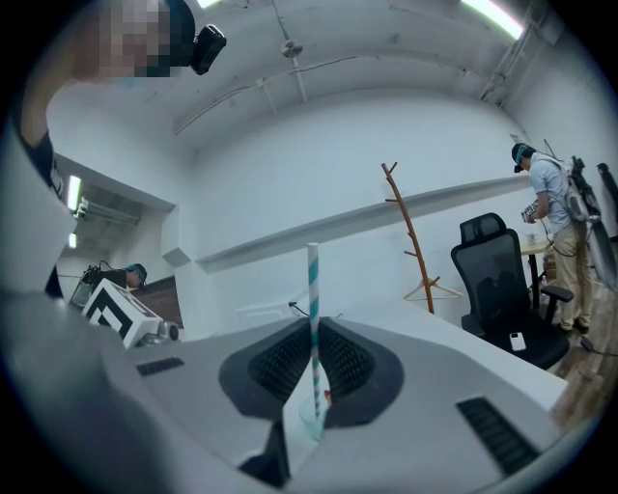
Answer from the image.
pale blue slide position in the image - Not in frame
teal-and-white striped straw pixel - x=313, y=289
